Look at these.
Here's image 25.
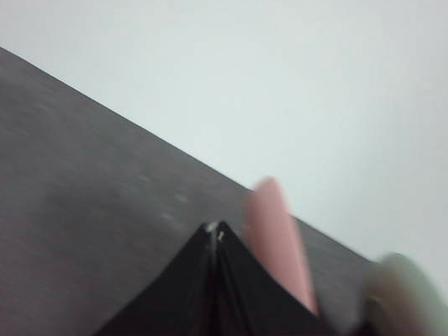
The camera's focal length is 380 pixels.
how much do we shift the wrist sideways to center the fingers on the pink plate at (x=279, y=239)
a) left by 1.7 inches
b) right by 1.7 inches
b
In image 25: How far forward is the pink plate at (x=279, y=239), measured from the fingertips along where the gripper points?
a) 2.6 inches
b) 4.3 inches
b
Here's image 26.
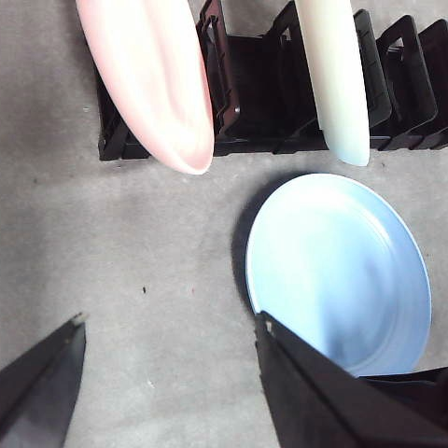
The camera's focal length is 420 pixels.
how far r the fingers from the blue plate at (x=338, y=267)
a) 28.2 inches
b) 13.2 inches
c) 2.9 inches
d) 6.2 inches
b
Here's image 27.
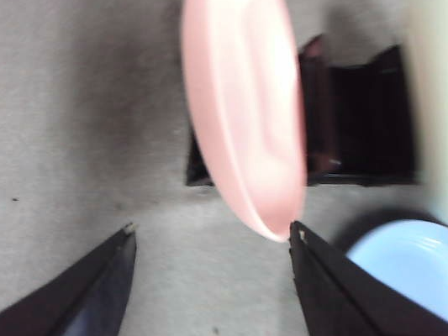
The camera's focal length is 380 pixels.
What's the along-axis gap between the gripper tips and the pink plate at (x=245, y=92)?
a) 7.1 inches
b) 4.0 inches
a
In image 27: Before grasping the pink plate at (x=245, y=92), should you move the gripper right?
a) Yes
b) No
a
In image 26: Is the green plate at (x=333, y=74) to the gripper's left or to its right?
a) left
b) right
b
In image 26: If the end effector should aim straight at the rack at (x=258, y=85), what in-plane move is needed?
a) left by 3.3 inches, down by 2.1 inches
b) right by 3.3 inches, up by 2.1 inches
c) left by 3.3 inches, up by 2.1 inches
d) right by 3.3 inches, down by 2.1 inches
b
